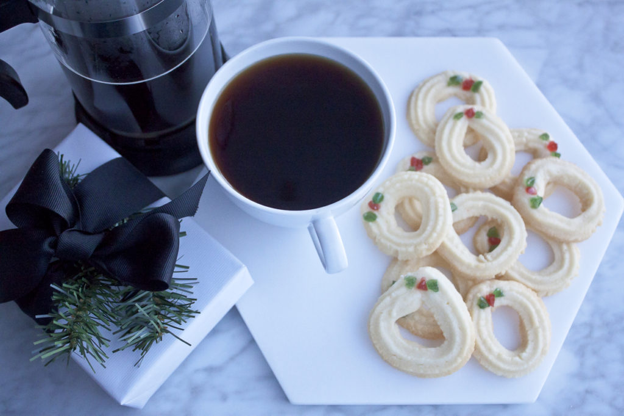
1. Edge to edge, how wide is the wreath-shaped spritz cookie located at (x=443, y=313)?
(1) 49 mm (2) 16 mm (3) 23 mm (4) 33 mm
1
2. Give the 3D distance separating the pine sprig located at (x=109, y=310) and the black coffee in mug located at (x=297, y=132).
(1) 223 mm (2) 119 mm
2
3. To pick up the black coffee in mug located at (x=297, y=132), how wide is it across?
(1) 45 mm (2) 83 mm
2
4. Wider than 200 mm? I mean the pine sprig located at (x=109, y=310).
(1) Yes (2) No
2
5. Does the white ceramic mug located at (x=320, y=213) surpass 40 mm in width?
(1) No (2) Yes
2
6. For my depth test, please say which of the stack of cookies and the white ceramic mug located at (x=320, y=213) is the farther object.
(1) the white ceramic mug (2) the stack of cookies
2
